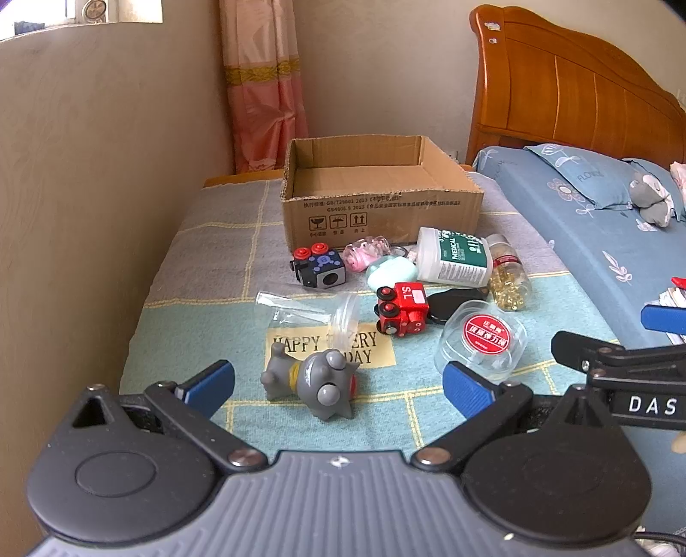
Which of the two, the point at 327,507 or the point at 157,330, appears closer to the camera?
the point at 327,507

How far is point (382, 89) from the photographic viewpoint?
1.091 meters

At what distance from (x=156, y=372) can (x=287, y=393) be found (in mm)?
142

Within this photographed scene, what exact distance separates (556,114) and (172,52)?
53.63 inches

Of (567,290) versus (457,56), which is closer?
(567,290)

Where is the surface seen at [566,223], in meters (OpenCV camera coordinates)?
(0.599, -0.174, 0.680)

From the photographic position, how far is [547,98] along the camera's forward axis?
92.1cm

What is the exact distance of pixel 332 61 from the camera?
1.000 m

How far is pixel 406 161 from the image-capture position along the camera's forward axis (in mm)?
570

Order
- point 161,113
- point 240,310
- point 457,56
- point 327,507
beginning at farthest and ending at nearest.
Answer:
point 457,56 > point 161,113 > point 240,310 > point 327,507

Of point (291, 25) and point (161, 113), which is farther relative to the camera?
point (291, 25)

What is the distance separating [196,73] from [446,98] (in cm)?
98.8

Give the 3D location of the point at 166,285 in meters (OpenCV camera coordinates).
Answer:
(-0.214, -0.004, 0.353)

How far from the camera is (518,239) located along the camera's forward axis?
423mm

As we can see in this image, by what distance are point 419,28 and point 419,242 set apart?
1.111 meters

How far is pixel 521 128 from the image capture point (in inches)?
39.55

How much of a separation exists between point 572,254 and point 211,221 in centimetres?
79.6

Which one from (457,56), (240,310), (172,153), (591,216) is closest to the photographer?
(240,310)

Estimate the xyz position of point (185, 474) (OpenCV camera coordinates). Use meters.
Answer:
(-0.029, 0.035, 0.048)

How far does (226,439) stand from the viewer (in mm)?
65

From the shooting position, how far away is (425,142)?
0.535 m

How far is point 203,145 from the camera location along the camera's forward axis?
0.699 metres

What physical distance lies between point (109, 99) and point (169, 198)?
25.3 centimetres
